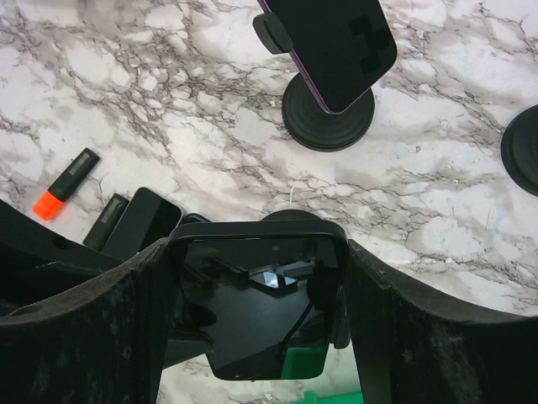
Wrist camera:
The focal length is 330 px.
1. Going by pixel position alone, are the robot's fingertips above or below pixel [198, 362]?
Above.
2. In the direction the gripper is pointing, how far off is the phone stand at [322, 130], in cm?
23.7 cm.
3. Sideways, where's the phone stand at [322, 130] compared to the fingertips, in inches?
Right: 2.6 in.
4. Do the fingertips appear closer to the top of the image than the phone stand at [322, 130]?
No.
